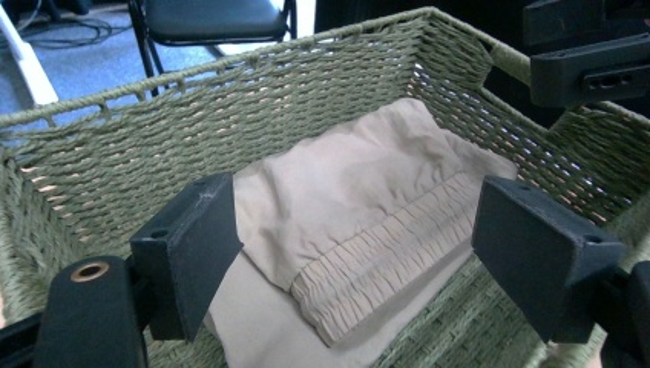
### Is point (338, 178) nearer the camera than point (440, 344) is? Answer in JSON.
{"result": false}

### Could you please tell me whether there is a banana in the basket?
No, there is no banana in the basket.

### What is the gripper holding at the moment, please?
Nothing; its jaws are empty.

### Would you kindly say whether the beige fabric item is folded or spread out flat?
The beige fabric item is folded.

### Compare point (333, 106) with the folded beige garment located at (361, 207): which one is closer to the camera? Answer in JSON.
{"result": "folded beige garment located at (361, 207)"}

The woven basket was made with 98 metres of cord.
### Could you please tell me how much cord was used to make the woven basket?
98 metres

